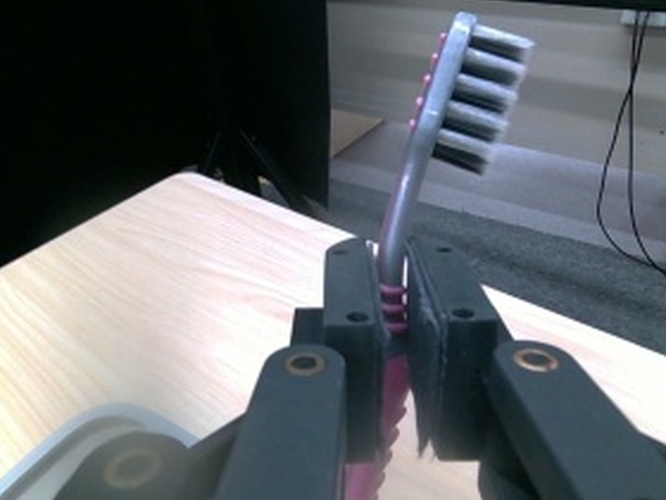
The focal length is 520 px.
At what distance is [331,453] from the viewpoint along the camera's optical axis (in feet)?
0.18

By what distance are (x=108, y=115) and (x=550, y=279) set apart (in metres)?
1.20

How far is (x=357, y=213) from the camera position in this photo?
174.6 cm

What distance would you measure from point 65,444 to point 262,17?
3.938ft

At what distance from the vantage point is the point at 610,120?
126.3cm

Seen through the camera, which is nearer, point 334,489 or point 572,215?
point 334,489

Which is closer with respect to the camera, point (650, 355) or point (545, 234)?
point (650, 355)

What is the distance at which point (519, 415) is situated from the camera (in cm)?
6.2

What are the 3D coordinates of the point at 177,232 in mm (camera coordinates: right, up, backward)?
(-152, 17, -508)

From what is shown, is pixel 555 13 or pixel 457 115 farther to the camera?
pixel 555 13

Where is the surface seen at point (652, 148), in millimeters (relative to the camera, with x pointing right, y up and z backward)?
(784, 248, -1245)

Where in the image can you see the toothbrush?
(434, 144)

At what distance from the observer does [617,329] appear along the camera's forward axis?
1264 mm

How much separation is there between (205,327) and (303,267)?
0.10 m

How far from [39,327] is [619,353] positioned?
43.4 cm

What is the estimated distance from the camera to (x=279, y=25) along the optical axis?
48.09 inches

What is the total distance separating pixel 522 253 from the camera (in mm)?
1526

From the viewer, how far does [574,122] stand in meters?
1.32
